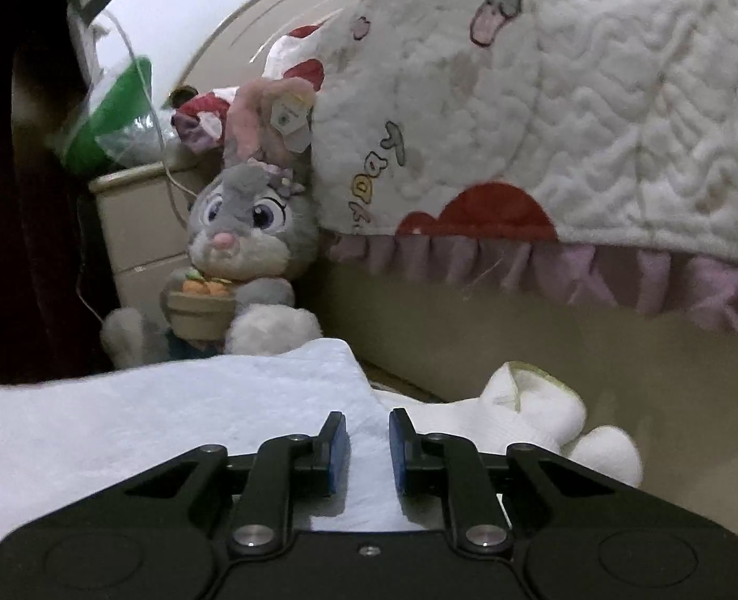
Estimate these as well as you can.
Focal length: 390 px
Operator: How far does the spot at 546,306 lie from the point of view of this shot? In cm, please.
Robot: Depth: 29.7 cm.
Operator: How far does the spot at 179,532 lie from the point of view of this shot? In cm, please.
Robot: Depth: 5.1 cm.
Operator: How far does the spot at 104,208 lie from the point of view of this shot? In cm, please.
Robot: Depth: 53.1 cm.
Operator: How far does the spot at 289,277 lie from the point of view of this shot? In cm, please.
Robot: Depth: 56.4 cm.
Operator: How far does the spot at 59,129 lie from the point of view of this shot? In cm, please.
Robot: Depth: 46.6 cm.
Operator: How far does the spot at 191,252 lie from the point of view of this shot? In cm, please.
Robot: Depth: 52.2 cm.
